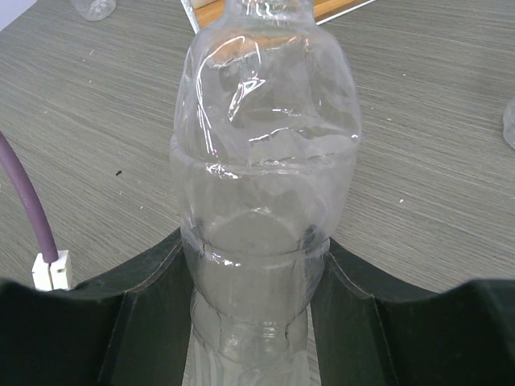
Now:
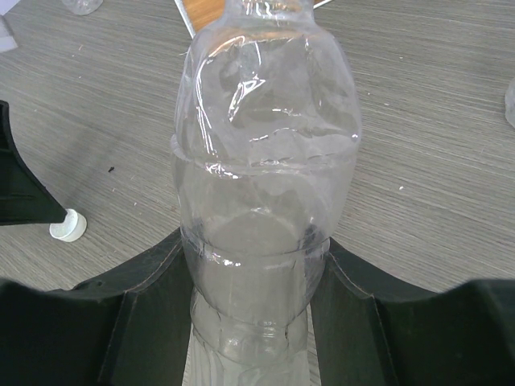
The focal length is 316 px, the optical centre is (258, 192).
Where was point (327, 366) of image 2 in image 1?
on the gripper
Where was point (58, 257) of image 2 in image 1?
hidden
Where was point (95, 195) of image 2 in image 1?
[102, 198]
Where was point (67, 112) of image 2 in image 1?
[76, 116]
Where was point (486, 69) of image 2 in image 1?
[485, 89]
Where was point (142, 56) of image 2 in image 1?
[152, 63]
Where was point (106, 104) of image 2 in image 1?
[115, 109]
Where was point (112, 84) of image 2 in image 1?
[121, 89]
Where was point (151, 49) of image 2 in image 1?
[161, 57]
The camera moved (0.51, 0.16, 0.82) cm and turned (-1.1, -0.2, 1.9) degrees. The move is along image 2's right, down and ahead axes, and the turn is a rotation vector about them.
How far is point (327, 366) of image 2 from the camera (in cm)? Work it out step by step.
In image 1: it moves with the camera, so can't triangulate
Estimated depth: about 10.2 cm
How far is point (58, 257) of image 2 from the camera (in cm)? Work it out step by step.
In image 1: hidden, so can't triangulate
Estimated depth: about 30.5 cm
